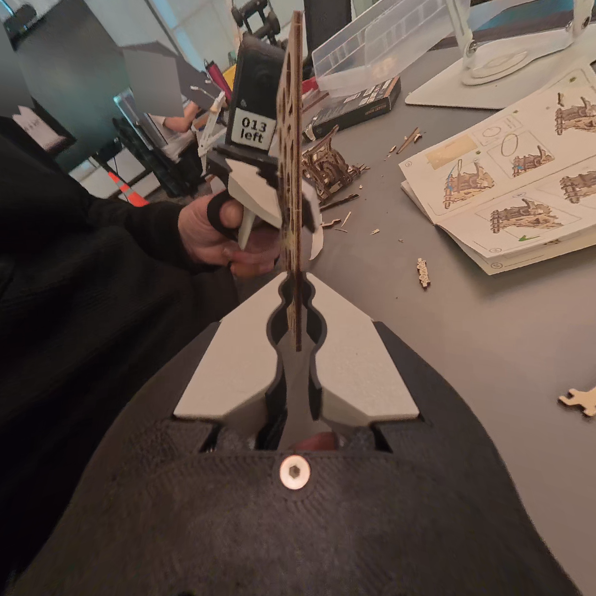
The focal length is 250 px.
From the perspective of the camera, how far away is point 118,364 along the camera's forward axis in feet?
0.61

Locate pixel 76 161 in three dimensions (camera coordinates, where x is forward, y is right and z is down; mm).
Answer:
(2971, -2602, -1613)

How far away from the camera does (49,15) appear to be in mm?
2348

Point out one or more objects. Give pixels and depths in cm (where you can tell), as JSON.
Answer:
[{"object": "clear plastic case", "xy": [382, 39]}, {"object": "partly built wooden model", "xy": [326, 166], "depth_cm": 35.8}, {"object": "open instruction booklet", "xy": [518, 179], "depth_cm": 22.2}, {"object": "dark box", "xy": [356, 107], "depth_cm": 46.4}, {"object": "white stand", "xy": [480, 72], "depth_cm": 35.7}]

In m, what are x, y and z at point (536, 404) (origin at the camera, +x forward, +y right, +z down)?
(0.135, 0.127, 0.056)

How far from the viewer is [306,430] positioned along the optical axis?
0.18 meters

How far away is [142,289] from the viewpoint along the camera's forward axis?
22.2 cm

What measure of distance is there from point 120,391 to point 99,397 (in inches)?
0.51

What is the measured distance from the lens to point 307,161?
34.6 centimetres

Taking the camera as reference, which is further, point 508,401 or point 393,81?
point 393,81

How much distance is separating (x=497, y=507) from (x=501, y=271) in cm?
17.0

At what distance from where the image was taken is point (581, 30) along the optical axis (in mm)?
293

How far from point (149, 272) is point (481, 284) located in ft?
0.93

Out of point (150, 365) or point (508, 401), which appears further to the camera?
point (150, 365)

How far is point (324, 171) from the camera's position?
1.194 ft

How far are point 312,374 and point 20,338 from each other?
0.18 m

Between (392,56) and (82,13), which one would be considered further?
(82,13)

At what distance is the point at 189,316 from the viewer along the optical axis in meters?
0.25
